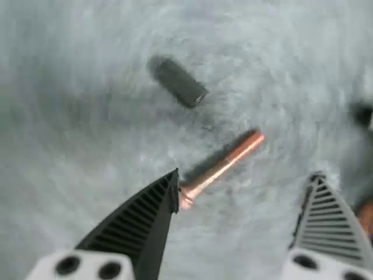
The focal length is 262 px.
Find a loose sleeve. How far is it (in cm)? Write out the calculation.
Pixel: (178, 82)
Opposite edges: (151, 57), (200, 102)
Apparent span = √((200 - 151)² + (102 - 57)²) = 67 px
True span ≈ 4.7 cm
Distance = focal length × true span / apparent span = 262 × 4.7 / 67 = 18.4 cm
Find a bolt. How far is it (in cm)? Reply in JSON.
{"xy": [221, 164], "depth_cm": 17.9}
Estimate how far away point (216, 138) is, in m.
0.182
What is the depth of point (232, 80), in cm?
18.1
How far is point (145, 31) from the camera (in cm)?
18.6
